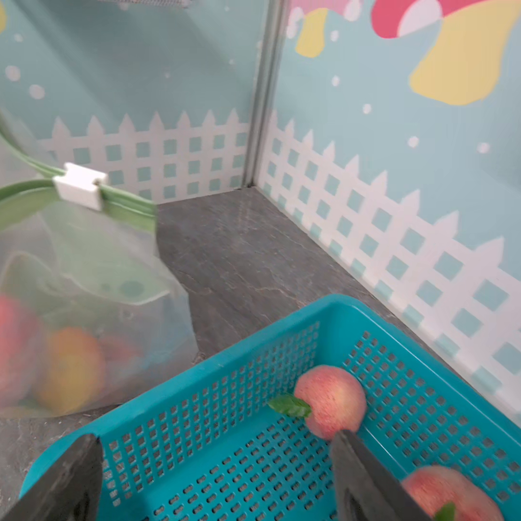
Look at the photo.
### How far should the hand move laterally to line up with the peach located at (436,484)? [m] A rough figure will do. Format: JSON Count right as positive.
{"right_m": 0.19}

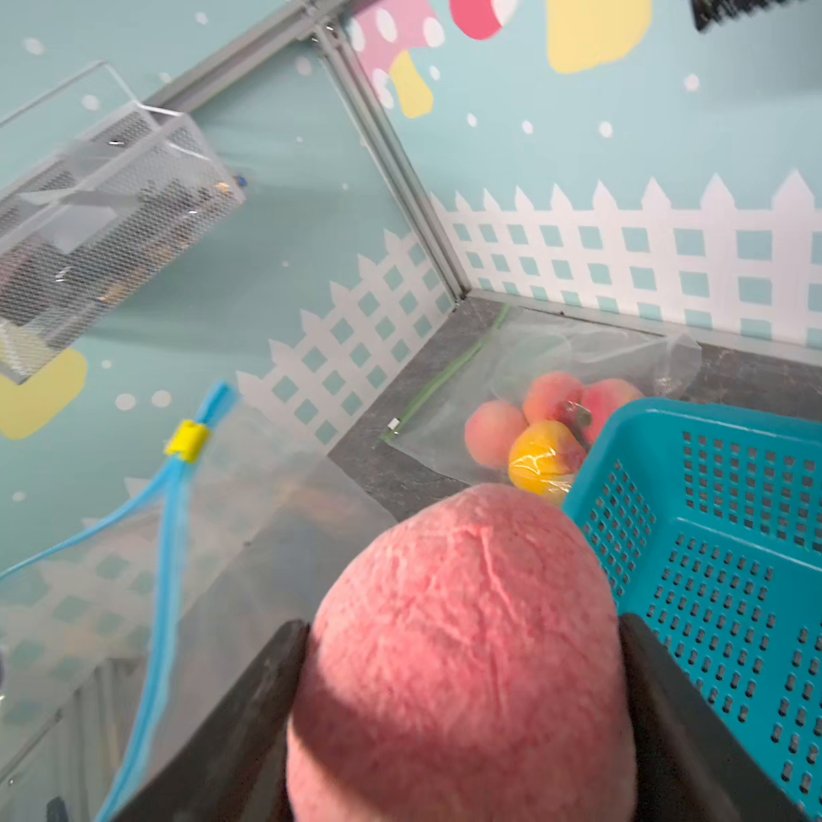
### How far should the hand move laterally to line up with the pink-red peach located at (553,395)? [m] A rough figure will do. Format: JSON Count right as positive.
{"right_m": 0.09}

